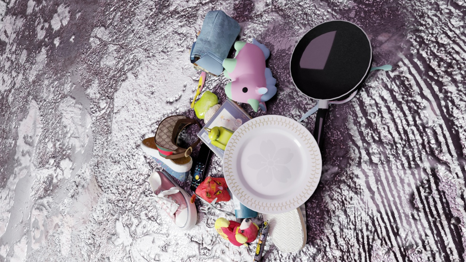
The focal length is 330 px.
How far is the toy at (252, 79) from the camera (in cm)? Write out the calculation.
Edge pixels: (254, 38), (254, 111)
True size across the view ≈ 20.5 cm
Size in the image = 111 − 38 = 73 px
Distance from the camera = focal length × true size ÷ size in the image = 330 × 20.5 ÷ 73 = 92.7 cm
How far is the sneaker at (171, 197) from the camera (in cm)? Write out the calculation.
Edge pixels: (149, 180), (197, 220)
True size across the view ≈ 19.3 cm
Size in the image = √((197 − 149)² + (220 − 180)²) = 62 px
Distance from the camera = focal length × true size ÷ size in the image = 330 × 19.3 ÷ 62 = 102.7 cm
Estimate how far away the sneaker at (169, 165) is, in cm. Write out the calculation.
Edge pixels: (141, 145), (189, 171)
True size across the view ≈ 18.1 cm
Size in the image = √((189 − 141)² + (171 − 145)²) = 55 px
Distance from the camera = focal length × true size ÷ size in the image = 330 × 18.1 ÷ 55 = 108.6 cm
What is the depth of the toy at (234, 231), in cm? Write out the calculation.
Edge pixels: (214, 227), (259, 229)
True size across the view ≈ 11.8 cm
Size in the image = √((259 − 214)² + (229 − 227)²) = 45 px
Distance from the camera = focal length × true size ÷ size in the image = 330 × 11.8 ÷ 45 = 86.5 cm
